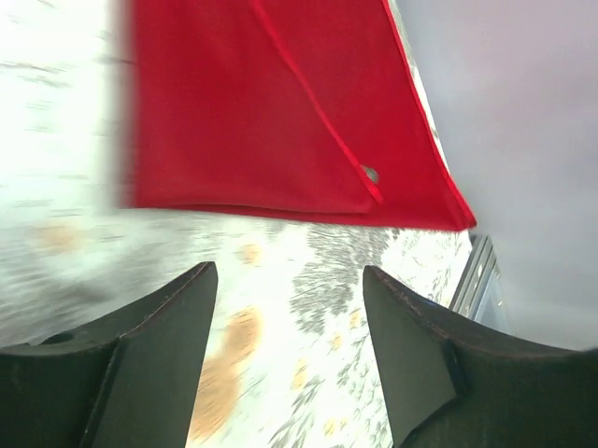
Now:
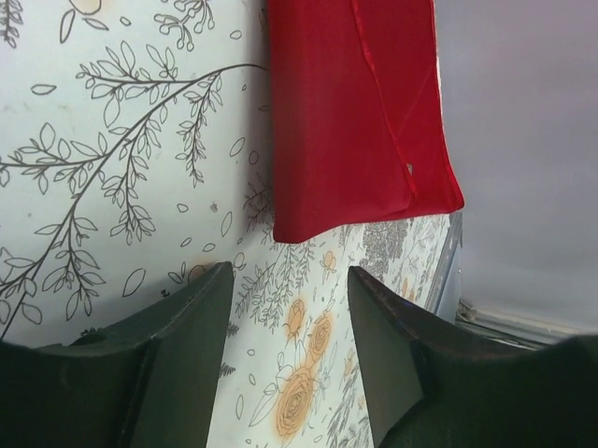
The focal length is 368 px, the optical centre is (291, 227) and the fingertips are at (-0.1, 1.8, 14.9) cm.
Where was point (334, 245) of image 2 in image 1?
[258, 240]
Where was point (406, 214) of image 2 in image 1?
[372, 221]
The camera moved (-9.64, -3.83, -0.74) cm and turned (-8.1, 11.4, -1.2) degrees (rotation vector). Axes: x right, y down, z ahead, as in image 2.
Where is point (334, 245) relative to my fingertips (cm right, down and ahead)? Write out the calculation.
In image 1: (258, 240)
Lens distortion: small
Corrected for the turn = (258, 240) rotated by (8.1, -11.4, 1.2) degrees = (182, 186)
Disparity in x = 182 - 334 = -152 px
Pixels from centre = 182 - 291 = -109 px
Depth = (focal length · move right - pixels from centre · move ahead) / disparity = (368 · (-9.64) - (-109) · (-0.74)) / (-152) = (-3547.52 - 80.66) / (-152) = -3628.18 / (-152) = 23.9 cm
Right of the camera = (x - centre x) · depth / focal length = (334 - 291) · 23.9 / 368 = 2.8 cm
Down from the camera = (y - centre y) · depth / focal length = (245 - 227) · 23.9 / 368 = 1.2 cm
From the fingertips = (right, down, depth) - fingertips = (2.8, 1.2, 23.9) - (-0.1, 1.8, 14.9) = (2.9, -0.6, 9.0) cm
Is that point where the fingertips would close? no
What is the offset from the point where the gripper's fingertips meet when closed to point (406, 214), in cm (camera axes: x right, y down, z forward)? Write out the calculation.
In image 1: (372, 221)
Lens distortion: small
Corrected for the turn = (372, 221) rotated by (8.1, -11.4, 1.2) degrees = (299, 170)
Disparity in x = 299 - 406 = -107 px
Pixels from centre = 299 - 291 = 8 px
Depth = (focal length · move right - pixels from centre · move ahead) / disparity = (368 · (-9.64) - 8 · (-0.74)) / (-107) = (-3547.52 - (-5.92)) / (-107) = -3541.6 / (-107) = 33.1 cm
Right of the camera = (x - centre x) · depth / focal length = (406 - 291) · 33.1 / 368 = 10.3 cm
Down from the camera = (y - centre y) · depth / focal length = (214 - 227) · 33.1 / 368 = -1.2 cm
From the fingertips = (right, down, depth) - fingertips = (10.3, -1.2, 33.1) - (-0.1, 1.8, 14.9) = (10.4, -3.0, 18.2) cm
Is that point where the fingertips would close? no
